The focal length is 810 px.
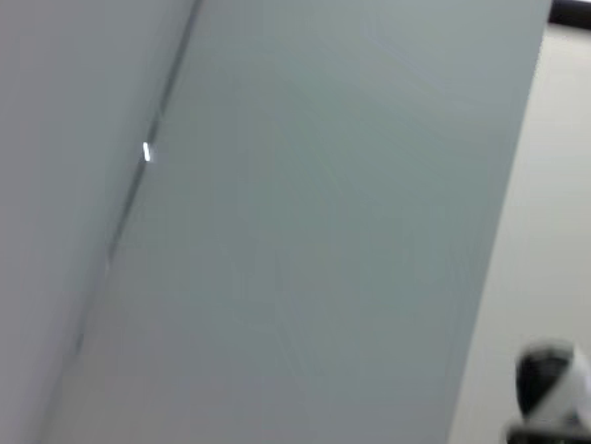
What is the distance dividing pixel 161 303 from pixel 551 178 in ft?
6.868

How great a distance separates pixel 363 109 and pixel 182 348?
32.9 centimetres

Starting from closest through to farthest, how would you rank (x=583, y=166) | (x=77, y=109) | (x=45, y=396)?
(x=77, y=109) → (x=45, y=396) → (x=583, y=166)

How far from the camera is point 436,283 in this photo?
84.7 cm

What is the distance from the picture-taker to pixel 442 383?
82.2 cm

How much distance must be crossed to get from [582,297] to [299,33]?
76.56 inches

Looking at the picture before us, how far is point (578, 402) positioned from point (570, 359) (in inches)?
3.96

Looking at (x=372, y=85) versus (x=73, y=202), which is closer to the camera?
(x=73, y=202)

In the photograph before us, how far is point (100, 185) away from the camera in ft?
2.714

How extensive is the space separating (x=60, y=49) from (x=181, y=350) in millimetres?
353

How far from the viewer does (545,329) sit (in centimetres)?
259.4

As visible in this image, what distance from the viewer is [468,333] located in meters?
0.830

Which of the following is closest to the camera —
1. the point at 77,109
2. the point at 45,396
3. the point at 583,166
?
the point at 77,109

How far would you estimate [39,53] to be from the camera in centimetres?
63.3

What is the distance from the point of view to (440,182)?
0.872m

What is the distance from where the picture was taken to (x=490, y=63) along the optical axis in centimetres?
89.7

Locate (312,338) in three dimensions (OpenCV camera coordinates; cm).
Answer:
(1.8, 12.1, 85.0)

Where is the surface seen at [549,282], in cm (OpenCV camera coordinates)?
(80.4, 19.1, 262.9)

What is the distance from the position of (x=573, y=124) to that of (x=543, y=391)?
1.085m

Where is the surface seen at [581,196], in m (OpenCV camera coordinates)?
(0.926, -0.086, 2.682)

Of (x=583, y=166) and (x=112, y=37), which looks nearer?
(x=112, y=37)

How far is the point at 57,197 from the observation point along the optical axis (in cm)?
73.9

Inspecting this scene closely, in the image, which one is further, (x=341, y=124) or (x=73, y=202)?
(x=341, y=124)
